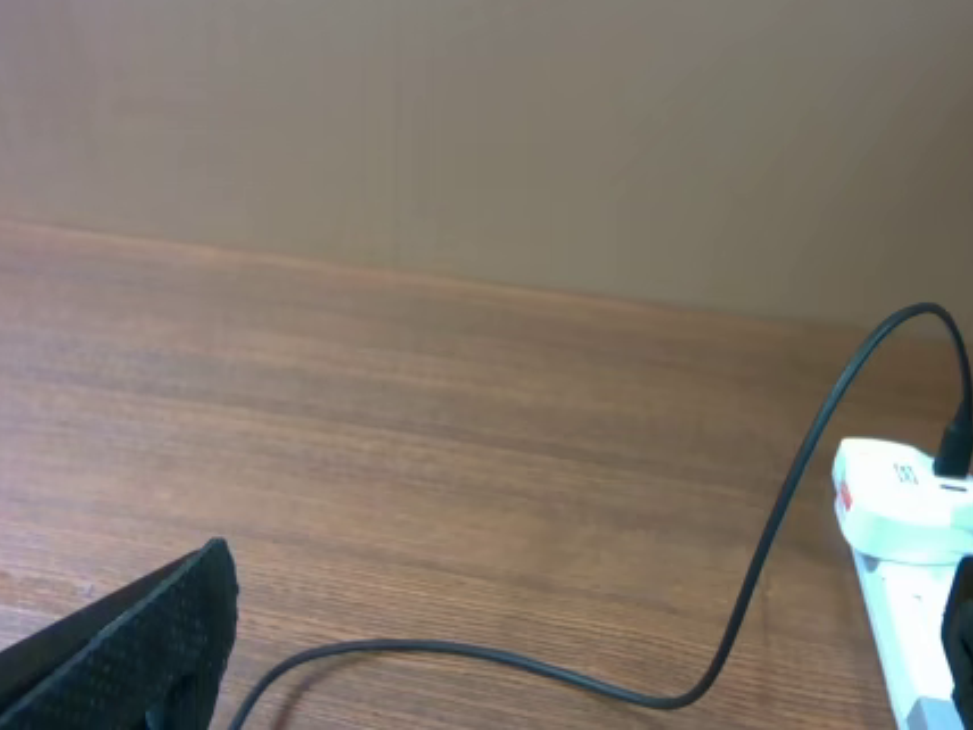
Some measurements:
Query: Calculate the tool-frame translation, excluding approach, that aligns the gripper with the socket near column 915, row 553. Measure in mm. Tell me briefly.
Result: Move 143 millimeters right and 162 millimeters down.
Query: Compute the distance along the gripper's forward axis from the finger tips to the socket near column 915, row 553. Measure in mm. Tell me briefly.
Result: Still 185 millimeters.
